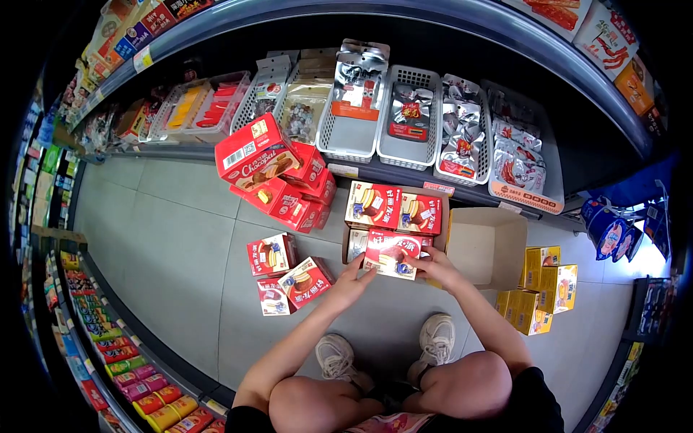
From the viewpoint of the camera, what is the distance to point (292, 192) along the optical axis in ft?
1.384

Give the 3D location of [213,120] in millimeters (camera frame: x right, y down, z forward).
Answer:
(-357, -256, 476)

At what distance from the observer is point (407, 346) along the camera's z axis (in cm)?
53.6

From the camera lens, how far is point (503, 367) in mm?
178

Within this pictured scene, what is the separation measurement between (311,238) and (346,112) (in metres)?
0.364

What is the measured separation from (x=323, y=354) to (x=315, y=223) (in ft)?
1.164

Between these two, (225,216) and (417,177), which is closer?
(417,177)

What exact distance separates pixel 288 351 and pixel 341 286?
0.438ft

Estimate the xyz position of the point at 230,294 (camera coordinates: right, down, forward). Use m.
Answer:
(-0.392, 0.262, 0.643)

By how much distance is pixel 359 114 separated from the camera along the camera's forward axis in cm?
48.1

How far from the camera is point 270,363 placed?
0.259 m

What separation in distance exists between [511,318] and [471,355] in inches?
13.97

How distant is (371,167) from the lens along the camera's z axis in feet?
1.606

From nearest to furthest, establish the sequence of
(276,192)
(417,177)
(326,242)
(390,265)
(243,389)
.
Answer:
(243,389)
(276,192)
(390,265)
(417,177)
(326,242)

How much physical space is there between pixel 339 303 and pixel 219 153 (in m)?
0.305

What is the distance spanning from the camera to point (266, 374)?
247mm

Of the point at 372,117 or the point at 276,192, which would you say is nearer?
the point at 276,192

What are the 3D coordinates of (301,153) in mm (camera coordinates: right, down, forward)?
(-83, -116, 386)

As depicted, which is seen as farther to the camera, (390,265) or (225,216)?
(225,216)

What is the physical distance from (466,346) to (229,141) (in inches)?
30.77

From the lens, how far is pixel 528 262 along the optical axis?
41.9cm

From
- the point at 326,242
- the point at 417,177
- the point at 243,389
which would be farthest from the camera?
the point at 326,242

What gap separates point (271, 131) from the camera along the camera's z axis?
0.971 ft
